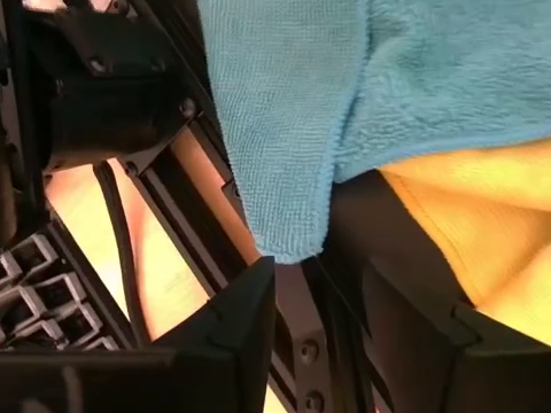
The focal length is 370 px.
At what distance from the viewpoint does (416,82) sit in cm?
11.8

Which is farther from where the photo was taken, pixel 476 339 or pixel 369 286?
pixel 369 286

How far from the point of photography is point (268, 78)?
0.482ft

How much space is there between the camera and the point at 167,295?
0.235 meters

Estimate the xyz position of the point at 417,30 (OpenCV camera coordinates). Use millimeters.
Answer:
(47, -59, 122)

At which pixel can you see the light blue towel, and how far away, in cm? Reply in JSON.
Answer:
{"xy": [295, 126], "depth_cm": 13.4}

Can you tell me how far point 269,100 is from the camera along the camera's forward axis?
0.144m

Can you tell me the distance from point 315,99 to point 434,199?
57 millimetres

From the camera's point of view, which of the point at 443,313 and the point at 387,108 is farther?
the point at 387,108

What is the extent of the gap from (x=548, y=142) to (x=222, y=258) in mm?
143

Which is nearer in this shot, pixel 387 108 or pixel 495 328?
pixel 495 328

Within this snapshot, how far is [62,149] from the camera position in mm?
134

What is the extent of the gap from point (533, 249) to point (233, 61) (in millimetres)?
131

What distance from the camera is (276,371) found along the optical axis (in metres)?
0.166

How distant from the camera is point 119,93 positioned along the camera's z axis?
13.9 cm

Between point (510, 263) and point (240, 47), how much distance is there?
0.427 ft

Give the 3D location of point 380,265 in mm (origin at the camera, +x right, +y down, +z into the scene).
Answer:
(28, 15, 96)

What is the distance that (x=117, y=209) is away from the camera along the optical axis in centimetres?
24.8
